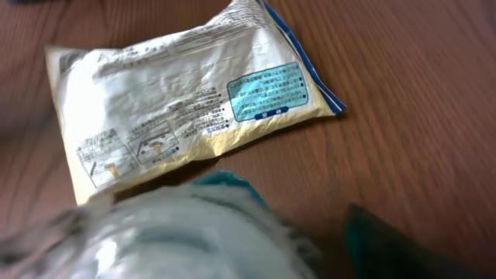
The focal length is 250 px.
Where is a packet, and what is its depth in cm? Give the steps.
Location: (166, 101)
Edges: (60, 126), (299, 45)
Size in pixels = √((299 - 60)² + (126 - 45)²) = 252 px
Physical size ≈ 17.9 cm
Depth = focal length · physical size / size in pixels = 250 · 17.9 / 252 = 17.8 cm
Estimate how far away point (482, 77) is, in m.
0.22
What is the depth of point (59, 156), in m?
0.23
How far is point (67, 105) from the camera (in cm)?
15.5
